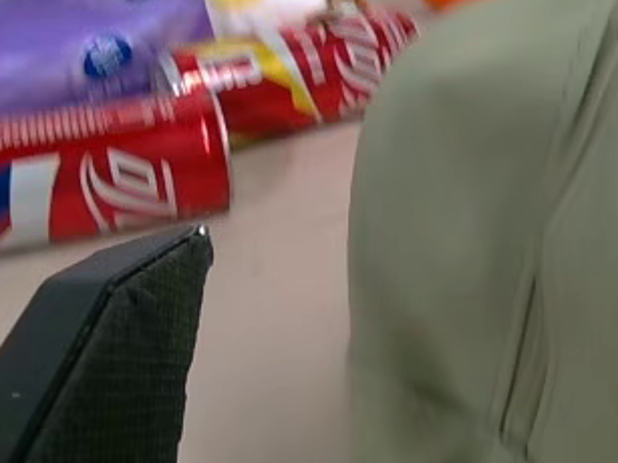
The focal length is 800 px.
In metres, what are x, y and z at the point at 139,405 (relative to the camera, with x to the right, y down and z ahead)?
(-0.017, 0.017, 0.083)

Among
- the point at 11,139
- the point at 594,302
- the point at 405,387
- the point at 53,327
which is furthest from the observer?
the point at 11,139

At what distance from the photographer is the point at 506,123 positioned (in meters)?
0.120

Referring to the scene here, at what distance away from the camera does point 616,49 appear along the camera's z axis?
11.2cm

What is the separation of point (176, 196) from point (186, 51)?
82 mm

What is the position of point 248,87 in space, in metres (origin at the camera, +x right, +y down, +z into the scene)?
(-0.028, -0.070, 0.389)

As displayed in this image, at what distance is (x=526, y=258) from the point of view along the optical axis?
12.2 cm

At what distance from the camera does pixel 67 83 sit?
0.393 meters

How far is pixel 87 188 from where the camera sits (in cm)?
34.1

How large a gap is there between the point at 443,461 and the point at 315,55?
28.2cm

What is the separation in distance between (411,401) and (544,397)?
3.7cm

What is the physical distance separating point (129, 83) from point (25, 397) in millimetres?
347

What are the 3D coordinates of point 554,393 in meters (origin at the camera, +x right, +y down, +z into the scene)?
(0.038, 0.025, 0.121)

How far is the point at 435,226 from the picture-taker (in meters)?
0.135

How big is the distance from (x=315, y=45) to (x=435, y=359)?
28.2 cm

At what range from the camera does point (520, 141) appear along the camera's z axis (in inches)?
4.66

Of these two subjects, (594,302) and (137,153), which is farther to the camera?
(137,153)

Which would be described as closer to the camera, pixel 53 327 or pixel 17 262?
pixel 53 327

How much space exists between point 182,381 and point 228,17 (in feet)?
1.146

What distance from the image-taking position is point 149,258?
0.300 feet

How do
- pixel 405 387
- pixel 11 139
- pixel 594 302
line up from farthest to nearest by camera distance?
pixel 11 139 → pixel 405 387 → pixel 594 302

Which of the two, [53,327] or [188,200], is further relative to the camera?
[188,200]

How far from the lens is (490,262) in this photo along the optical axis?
0.422ft
